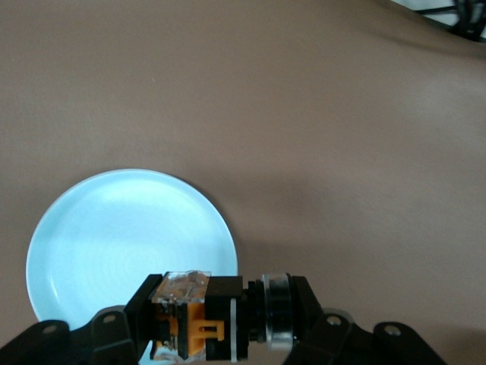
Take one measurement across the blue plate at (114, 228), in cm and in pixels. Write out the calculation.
Actual span: about 17.4 cm
Edges: (25, 272), (214, 208)
Apparent span = sqrt((214 - 25)^2 + (272 - 208)^2) = 200 px
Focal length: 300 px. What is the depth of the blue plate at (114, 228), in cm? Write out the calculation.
Depth = focal length * actual span / apparent span = 300 * 17.4 / 200 = 26.1 cm
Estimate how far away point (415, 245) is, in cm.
31.9
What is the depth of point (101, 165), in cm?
27.6
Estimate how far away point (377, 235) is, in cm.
31.3
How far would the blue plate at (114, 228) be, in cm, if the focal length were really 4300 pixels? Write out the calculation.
Depth = focal length * actual span / apparent span = 4300 * 17.4 / 200 = 374.1 cm
